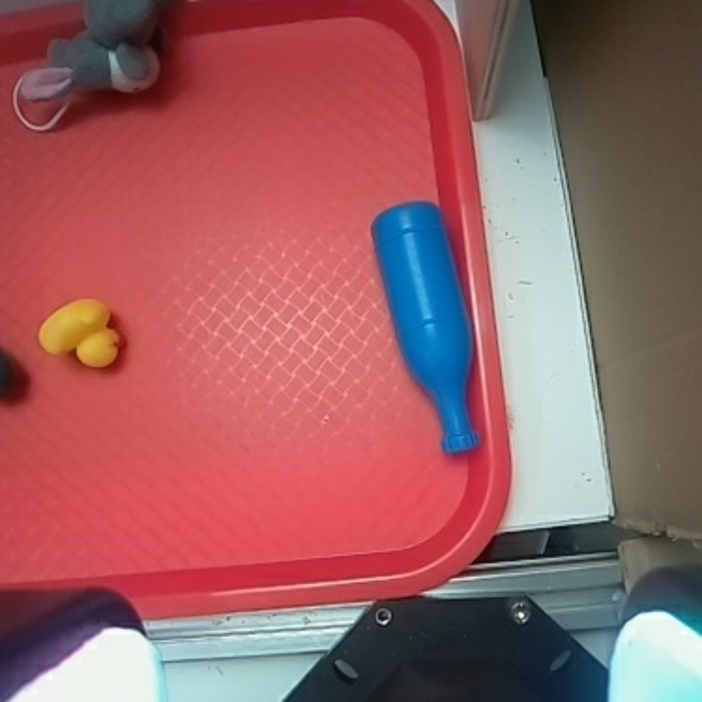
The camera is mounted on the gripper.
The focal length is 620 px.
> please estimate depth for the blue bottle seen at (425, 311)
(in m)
about 0.273 meters
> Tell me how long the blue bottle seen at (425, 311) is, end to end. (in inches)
about 4.5 inches
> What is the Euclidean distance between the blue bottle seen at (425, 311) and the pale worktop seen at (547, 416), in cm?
about 8.1 centimeters
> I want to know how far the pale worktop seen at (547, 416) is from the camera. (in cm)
about 29.9 centimeters
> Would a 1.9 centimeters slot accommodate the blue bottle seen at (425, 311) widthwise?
no
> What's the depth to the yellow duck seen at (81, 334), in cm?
about 28.8 centimeters
